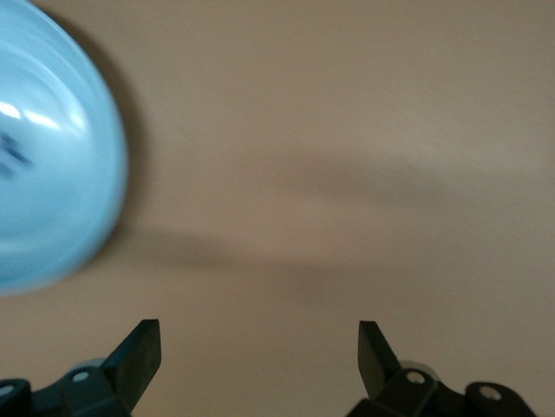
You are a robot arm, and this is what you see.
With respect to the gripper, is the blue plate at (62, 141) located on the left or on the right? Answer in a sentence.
From the hand's current position, the blue plate at (62, 141) is to the left.
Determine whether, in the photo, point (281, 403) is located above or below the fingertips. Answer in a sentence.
In the photo, point (281, 403) is below the fingertips.
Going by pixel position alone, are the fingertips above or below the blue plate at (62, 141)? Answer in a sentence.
The fingertips appear below the blue plate at (62, 141) in the picture.
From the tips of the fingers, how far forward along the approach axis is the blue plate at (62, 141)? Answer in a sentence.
Moving straight along its axis, the tool tip reaches the level of the blue plate at (62, 141) after 8.0 cm.
